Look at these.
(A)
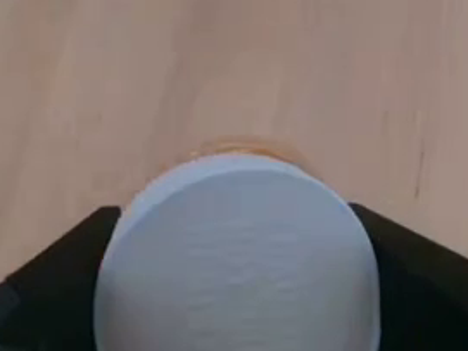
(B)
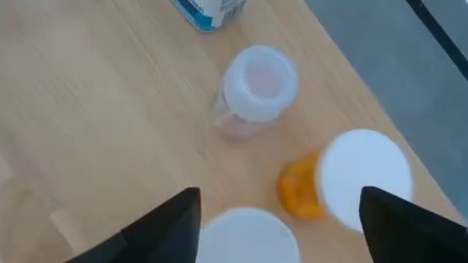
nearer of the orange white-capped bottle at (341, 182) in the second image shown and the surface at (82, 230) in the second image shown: the orange white-capped bottle at (341, 182) in the second image shown
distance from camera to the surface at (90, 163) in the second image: 18.8 cm
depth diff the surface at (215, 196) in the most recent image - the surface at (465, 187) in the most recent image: -125.8 cm
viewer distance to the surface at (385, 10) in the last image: 155.6 cm
